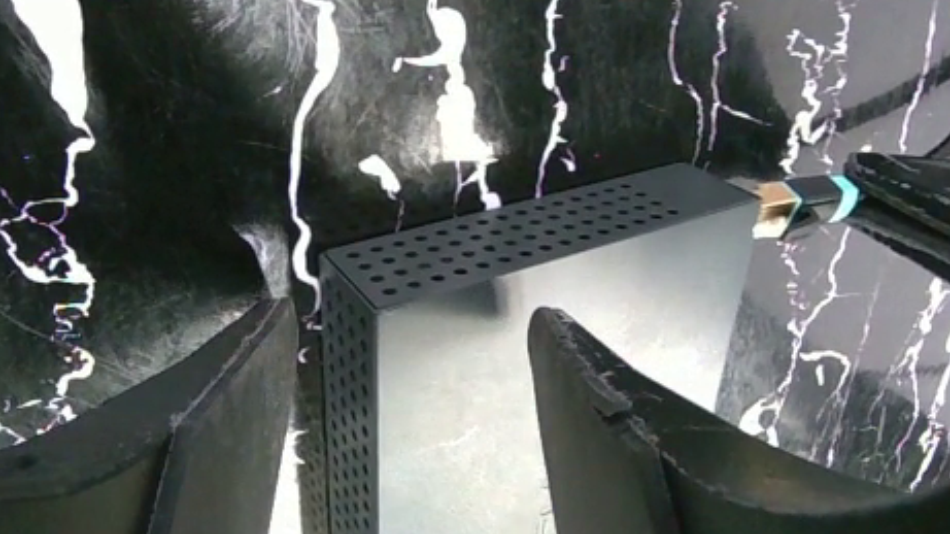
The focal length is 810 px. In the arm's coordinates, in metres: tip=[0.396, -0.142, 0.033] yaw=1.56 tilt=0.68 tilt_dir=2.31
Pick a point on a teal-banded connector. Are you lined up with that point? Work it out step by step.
Teal-banded connector: pixel (798, 205)
Where the gripper would land if it went straight down: (413, 328)
Offset right in the image ≈ 0.110 m
Offset up in the image ≈ 0.002 m
Image right, in the arm's axes = (cos(yaw), sin(yaw)) = (cos(1.56), sin(1.56)) = (0.011, 1.000)
Image up, in the arm's axes = (-sin(yaw), cos(yaw)) = (-1.000, 0.011)
Move = offset right · image right + offset up · image up = 0.110 · (0.011, 1.000) + 0.002 · (-1.000, 0.011) = (-0.001, 0.110) m
Target = tip + move = (0.396, -0.142) + (-0.001, 0.110) = (0.395, -0.032) m
Length of the move = √((-0.001)² + 0.110²) = 0.110 m
Lined up (within 0.02 m)? 0.110 ≥ 0.02, so no
